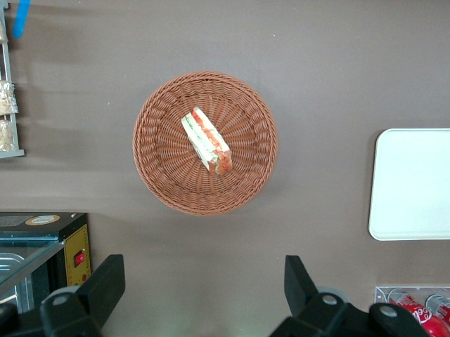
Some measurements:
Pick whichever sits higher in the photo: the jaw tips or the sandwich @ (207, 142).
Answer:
The sandwich @ (207, 142)
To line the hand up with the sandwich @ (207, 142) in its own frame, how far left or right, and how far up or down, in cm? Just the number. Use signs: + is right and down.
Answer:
[-2.2, -5.0]
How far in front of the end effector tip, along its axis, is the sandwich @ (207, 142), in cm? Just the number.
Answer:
34.8
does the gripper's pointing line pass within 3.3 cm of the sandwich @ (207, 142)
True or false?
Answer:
False
